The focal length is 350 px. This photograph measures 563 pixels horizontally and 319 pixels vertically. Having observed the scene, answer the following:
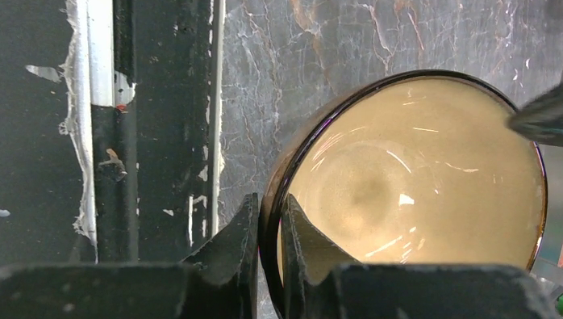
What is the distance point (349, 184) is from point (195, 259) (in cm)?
12.0

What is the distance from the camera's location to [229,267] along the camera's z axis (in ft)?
0.242

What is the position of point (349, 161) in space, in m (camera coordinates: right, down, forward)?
(0.035, 0.001, 0.182)

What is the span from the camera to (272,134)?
218mm

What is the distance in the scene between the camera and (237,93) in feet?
0.652

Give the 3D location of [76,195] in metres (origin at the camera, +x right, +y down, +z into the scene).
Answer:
(-0.096, 0.017, 0.161)

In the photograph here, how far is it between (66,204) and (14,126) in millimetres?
40

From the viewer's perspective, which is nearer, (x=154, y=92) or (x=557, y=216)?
(x=154, y=92)

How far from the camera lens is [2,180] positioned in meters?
0.144

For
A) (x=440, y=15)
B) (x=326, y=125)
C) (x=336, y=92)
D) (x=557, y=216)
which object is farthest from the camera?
(x=557, y=216)

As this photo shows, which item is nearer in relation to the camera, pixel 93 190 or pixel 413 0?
pixel 93 190

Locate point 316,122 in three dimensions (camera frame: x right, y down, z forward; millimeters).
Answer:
(12, -13, 121)

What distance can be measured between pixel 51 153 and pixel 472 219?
0.203m

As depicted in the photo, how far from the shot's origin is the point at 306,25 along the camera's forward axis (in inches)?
8.40

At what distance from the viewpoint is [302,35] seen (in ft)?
0.700

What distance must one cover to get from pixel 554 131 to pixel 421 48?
195 millimetres

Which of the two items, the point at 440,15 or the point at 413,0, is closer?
the point at 413,0

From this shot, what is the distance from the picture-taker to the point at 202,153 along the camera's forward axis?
7.67 inches

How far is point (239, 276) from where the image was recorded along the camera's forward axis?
0.235 feet

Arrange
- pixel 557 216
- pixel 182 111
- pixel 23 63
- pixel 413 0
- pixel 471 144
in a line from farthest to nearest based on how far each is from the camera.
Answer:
pixel 557 216
pixel 413 0
pixel 182 111
pixel 471 144
pixel 23 63

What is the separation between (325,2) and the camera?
217 millimetres

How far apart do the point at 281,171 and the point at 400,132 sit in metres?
0.079

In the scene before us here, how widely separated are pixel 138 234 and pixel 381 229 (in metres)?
0.132
